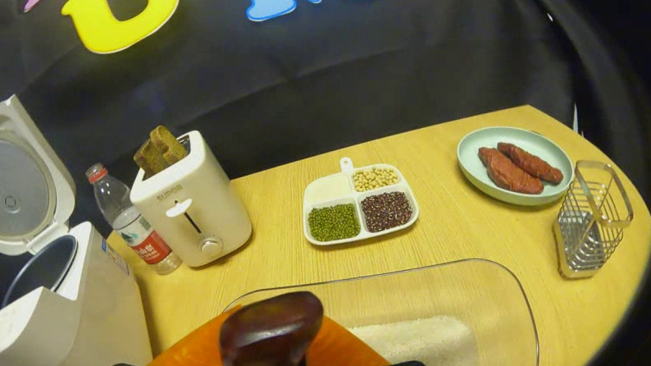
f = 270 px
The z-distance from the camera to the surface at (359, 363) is eight centimetres.
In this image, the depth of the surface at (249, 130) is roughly fifty-six centimetres.
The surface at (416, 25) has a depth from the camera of forty-nine centimetres.
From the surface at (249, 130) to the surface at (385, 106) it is thirty-two centimetres.
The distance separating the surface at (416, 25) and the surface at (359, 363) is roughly sixty-eight centimetres.
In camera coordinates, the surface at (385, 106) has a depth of fifty-eight centimetres.
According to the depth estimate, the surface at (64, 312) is ten centimetres from the camera.
